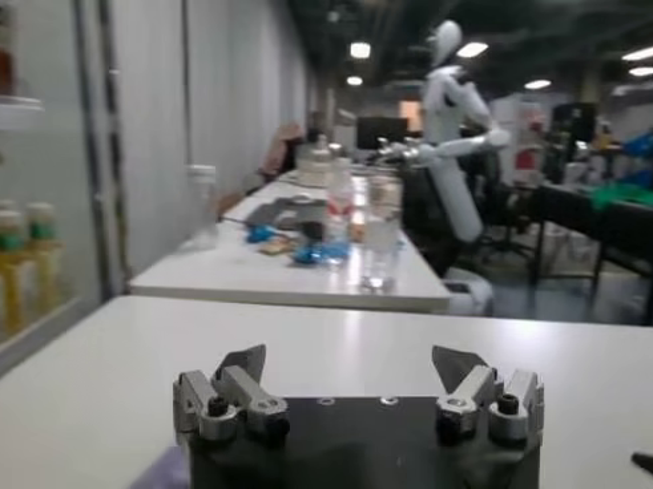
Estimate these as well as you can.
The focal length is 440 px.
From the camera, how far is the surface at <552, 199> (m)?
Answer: I'd estimate 2.92 m.
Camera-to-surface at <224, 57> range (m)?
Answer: 3.80 m.
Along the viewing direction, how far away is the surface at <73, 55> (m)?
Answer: The depth is 1.81 m.
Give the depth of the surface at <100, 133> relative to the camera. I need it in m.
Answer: Looks like 1.99 m.
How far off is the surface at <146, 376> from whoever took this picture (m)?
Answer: The depth is 0.50 m.
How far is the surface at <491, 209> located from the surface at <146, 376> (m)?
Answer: It comes to 3.81 m.
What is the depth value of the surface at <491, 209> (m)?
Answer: Close to 3.89 m.
